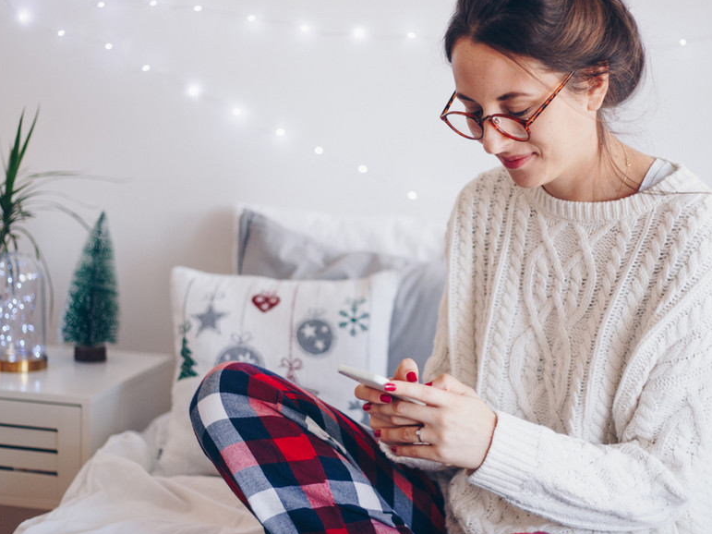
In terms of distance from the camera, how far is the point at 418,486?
1.13 metres

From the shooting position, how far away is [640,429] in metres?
0.96

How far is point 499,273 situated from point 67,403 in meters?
0.96

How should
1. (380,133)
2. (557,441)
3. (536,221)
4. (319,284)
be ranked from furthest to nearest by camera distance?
(380,133)
(319,284)
(536,221)
(557,441)

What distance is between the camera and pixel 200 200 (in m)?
1.95

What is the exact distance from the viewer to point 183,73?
193 centimetres

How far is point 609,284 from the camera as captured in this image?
1.05 metres

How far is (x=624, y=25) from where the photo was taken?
102cm

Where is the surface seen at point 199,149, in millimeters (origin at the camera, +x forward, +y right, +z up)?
(1936, -397, 299)

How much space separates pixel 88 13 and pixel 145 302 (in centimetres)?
76

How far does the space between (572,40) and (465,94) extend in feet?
0.49

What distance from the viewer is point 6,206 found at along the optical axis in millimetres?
1747

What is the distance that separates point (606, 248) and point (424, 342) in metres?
0.54

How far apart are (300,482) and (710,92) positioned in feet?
4.16

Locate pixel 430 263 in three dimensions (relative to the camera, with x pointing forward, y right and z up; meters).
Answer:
(1.63, 0.16, 0.01)

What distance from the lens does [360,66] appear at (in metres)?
1.84

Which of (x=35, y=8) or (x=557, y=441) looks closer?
(x=557, y=441)

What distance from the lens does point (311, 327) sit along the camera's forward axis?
1.51 metres

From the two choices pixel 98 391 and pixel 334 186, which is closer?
pixel 98 391

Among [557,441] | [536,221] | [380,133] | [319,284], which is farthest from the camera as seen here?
[380,133]

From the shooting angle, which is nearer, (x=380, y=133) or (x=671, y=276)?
(x=671, y=276)

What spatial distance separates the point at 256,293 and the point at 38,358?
1.90ft

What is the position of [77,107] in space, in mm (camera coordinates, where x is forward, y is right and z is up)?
(1990, -726, 415)
